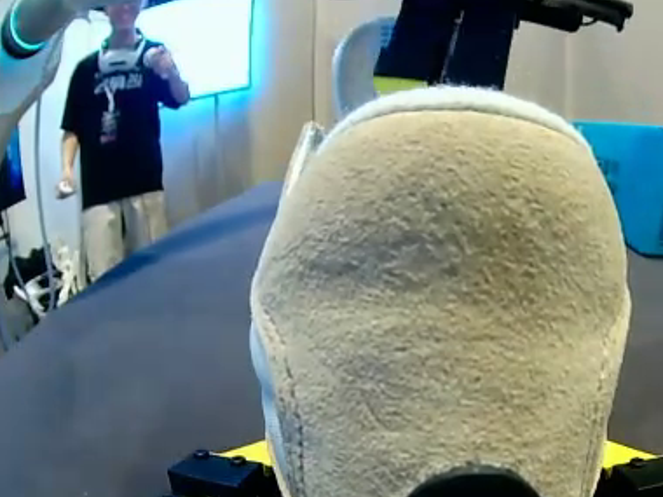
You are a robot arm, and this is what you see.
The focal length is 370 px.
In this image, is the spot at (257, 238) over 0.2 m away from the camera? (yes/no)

Yes

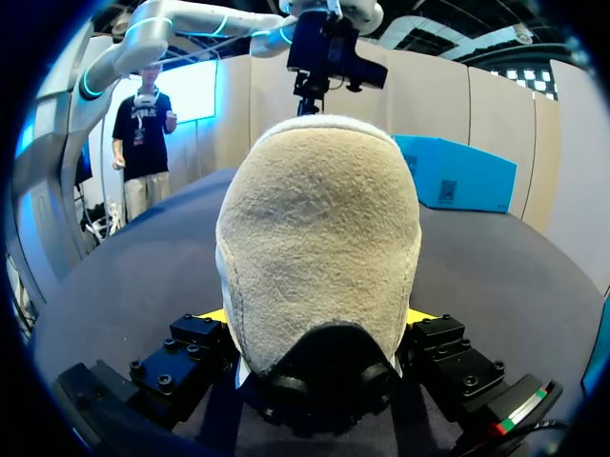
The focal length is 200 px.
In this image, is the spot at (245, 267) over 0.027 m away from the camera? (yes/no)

Yes

